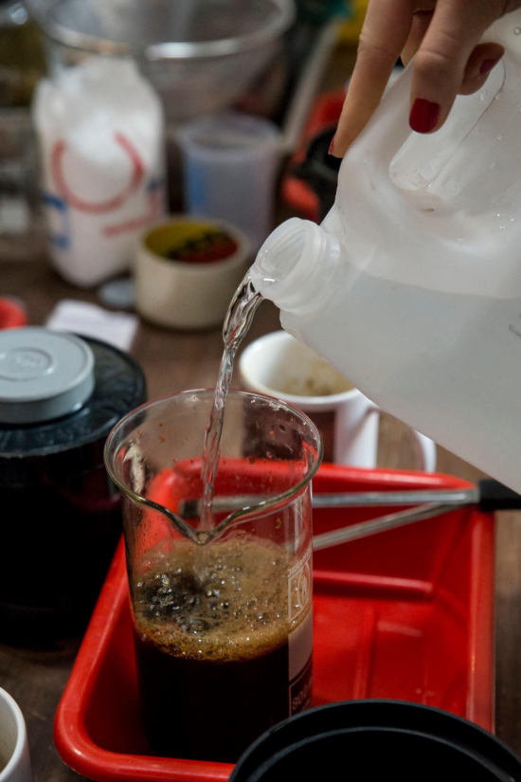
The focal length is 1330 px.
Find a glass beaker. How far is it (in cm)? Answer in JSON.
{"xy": [219, 572], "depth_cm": 55.2}
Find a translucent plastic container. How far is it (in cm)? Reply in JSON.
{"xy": [232, 171], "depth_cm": 93.3}
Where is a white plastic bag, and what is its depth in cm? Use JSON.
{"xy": [99, 165], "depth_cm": 85.3}
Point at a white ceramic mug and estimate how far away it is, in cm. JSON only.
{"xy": [322, 399], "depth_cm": 66.6}
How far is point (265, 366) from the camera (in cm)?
71.1
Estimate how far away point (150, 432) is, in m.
0.574
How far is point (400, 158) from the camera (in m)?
0.534
